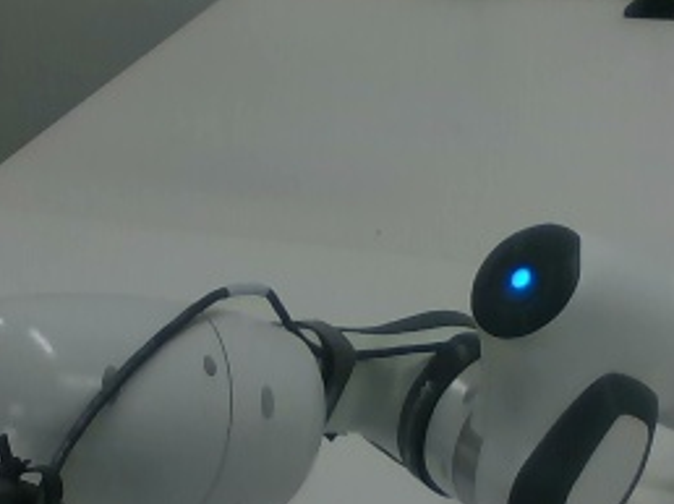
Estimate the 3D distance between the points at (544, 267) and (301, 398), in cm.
18.3
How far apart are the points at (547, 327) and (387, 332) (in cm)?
13.8
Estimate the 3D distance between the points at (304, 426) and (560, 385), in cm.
18.2
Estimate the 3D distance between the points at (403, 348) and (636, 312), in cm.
14.7
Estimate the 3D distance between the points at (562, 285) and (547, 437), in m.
0.085
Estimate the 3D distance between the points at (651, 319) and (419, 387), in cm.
14.2
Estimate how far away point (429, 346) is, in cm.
93.6
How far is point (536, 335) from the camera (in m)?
0.836
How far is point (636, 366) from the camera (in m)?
0.873
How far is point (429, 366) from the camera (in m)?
0.927
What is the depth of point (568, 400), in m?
0.857
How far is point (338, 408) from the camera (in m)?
0.908
